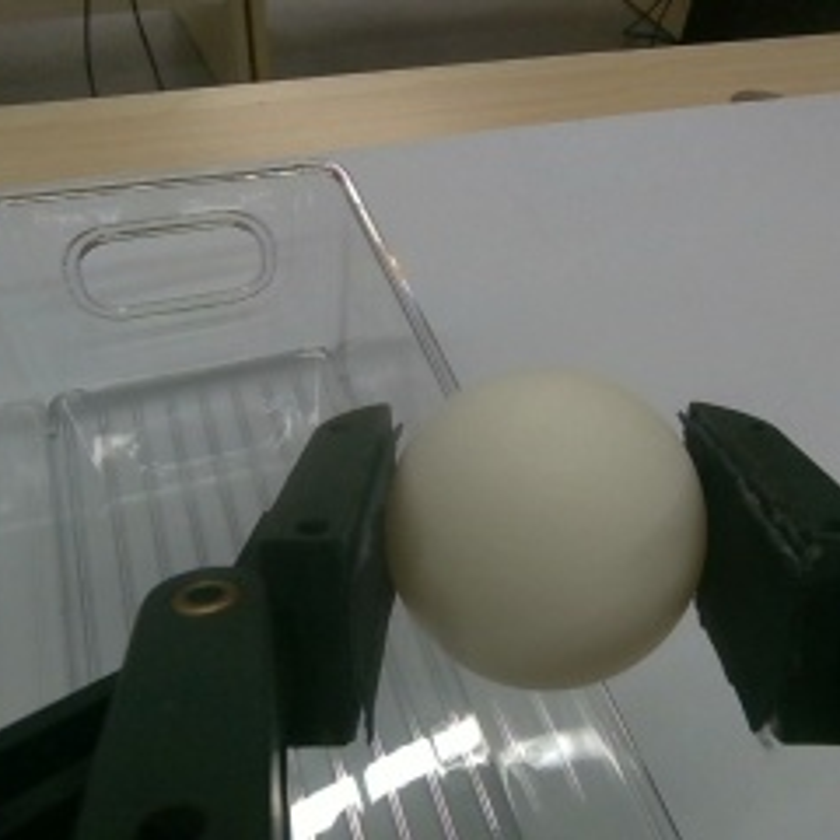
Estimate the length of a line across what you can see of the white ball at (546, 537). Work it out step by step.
Physical size ~ 3.4 cm
Edges: (546, 372), (546, 687)
Size in pixels = 687 - 372 = 315 px
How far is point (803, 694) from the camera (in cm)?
7.1
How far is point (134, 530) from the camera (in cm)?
21.6
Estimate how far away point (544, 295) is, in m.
0.30
